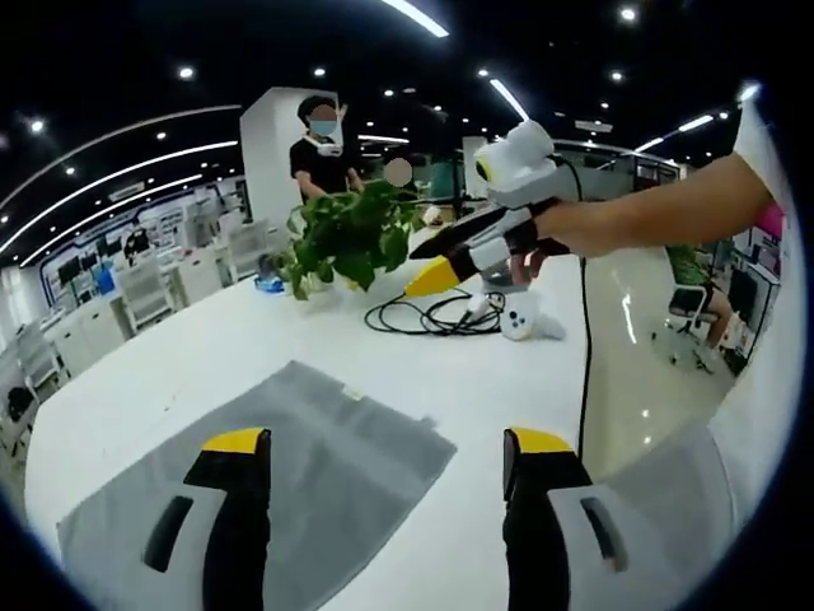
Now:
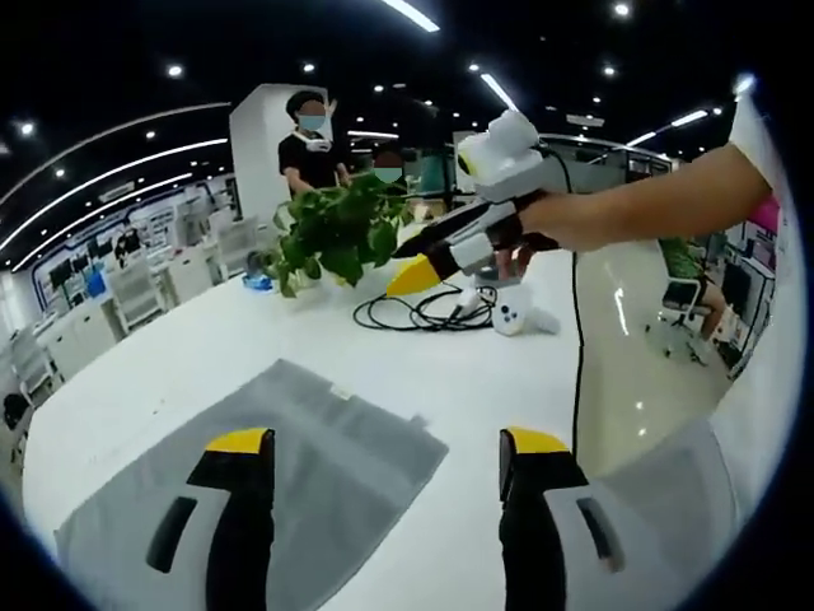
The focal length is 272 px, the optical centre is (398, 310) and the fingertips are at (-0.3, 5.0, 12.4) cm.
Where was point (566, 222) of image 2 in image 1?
[579, 228]
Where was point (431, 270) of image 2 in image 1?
[451, 272]
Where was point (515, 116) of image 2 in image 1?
[531, 126]
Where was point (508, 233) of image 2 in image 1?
[523, 238]
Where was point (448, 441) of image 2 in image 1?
[456, 441]
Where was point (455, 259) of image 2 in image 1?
[474, 261]
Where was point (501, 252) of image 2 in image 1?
[515, 257]
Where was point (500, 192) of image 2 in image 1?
[516, 199]
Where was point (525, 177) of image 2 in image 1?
[540, 185]
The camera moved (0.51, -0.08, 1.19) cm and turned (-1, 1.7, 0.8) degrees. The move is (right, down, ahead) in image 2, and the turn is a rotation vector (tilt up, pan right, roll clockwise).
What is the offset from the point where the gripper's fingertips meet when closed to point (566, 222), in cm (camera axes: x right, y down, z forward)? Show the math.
Match in image 1: (579, 228)
Lens distortion: too large to triangulate
Depth ≈ 18.6 cm
Right of the camera ≈ 14.1 cm
Down from the camera ≈ -7.4 cm
Offset = (right, down, depth) - fingertips = (14.1, -7.4, 18.6) - (-0.3, 5.0, 12.4) = (14.4, -12.4, 6.2) cm
Between the fingers? no
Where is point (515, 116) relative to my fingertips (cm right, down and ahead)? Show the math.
Match in image 1: (531, 126)
Lens distortion: too large to triangulate
Depth ≈ 16.7 cm
Right of the camera ≈ 9.8 cm
Down from the camera ≈ -16.2 cm
Offset = (right, down, depth) - fingertips = (9.8, -16.2, 16.7) - (-0.3, 5.0, 12.4) = (10.1, -21.2, 4.3) cm
Between the fingers? no
